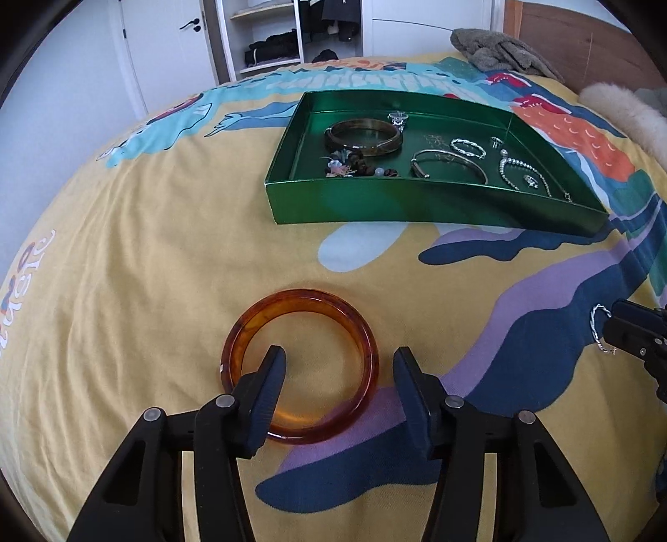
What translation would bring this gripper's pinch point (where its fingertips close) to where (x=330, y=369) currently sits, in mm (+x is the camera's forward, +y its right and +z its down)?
(-16, -4, 5)

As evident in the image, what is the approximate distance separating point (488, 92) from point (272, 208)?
1.947ft

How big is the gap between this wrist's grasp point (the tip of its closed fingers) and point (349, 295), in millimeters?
29

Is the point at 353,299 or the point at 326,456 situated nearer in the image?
the point at 326,456

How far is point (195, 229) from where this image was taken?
16.8 centimetres

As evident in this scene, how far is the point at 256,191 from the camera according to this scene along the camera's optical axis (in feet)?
0.611

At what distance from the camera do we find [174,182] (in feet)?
0.696

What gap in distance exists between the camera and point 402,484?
84 mm

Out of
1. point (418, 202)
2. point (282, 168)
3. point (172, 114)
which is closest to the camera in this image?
point (418, 202)

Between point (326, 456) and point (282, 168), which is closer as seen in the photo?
point (326, 456)

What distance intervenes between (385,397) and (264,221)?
132 mm

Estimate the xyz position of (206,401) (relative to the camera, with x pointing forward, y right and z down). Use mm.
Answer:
(107, -67, 59)

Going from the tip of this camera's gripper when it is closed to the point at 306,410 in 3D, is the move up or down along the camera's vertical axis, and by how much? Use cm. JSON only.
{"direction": "down", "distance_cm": 2.2}

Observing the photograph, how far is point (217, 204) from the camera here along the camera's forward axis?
0.182m

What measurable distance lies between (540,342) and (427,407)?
0.091 meters

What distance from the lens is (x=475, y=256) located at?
139 mm

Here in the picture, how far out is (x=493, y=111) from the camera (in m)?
0.248

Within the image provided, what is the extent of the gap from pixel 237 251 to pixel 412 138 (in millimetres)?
206

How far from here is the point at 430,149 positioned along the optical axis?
20.6 cm

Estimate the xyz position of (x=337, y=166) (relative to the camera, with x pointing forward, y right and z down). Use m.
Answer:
(0.178, -0.002, -0.088)

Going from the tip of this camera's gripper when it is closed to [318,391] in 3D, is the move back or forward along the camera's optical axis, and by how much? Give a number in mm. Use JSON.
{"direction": "back", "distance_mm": 21}

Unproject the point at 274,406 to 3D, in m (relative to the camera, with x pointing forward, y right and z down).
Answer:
(0.089, -0.025, 0.047)

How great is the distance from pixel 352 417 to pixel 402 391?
2.4 cm

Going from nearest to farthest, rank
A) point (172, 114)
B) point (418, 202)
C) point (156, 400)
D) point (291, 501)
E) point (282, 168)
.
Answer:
1. point (291, 501)
2. point (156, 400)
3. point (418, 202)
4. point (282, 168)
5. point (172, 114)

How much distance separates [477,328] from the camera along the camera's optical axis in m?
0.116

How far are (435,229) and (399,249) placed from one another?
0.031 metres
